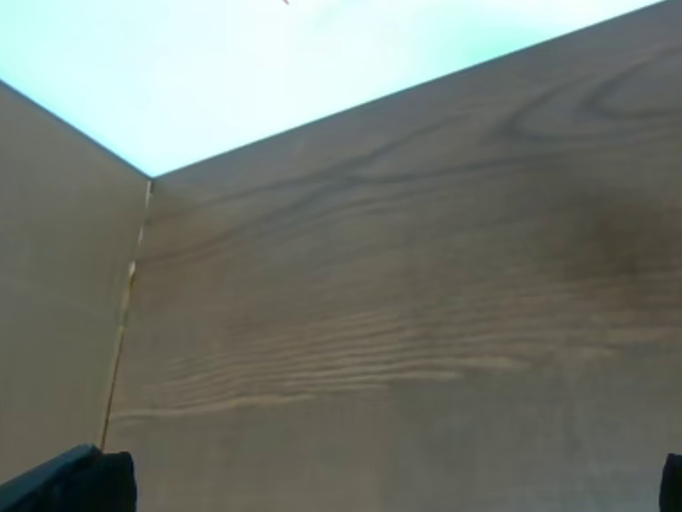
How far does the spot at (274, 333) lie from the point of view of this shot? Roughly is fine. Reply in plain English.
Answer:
Roughly 65 centimeters.
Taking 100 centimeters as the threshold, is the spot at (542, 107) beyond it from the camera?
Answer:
no
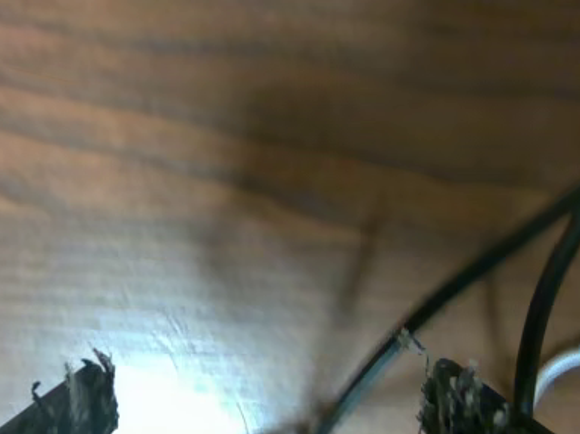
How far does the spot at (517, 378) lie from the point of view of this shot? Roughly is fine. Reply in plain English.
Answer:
Roughly 16 centimeters.
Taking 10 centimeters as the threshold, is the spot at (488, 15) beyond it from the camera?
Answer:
yes
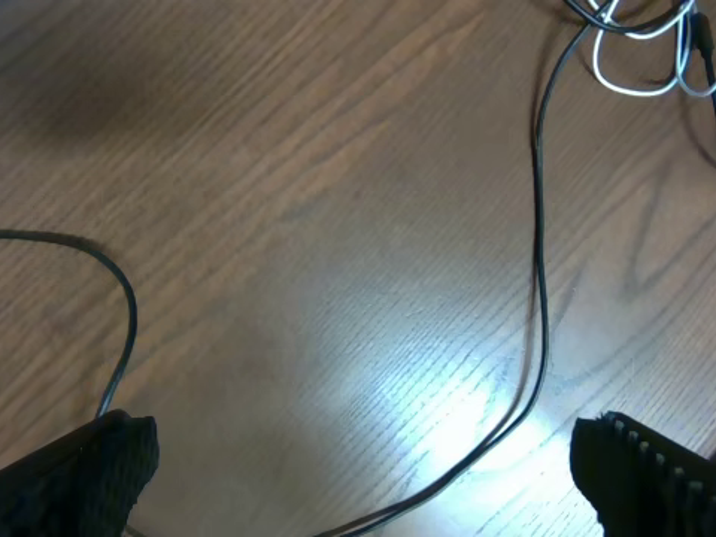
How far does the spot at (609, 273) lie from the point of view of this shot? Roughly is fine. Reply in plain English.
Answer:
Roughly 37 centimeters.
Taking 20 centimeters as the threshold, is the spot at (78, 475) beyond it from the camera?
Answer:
no
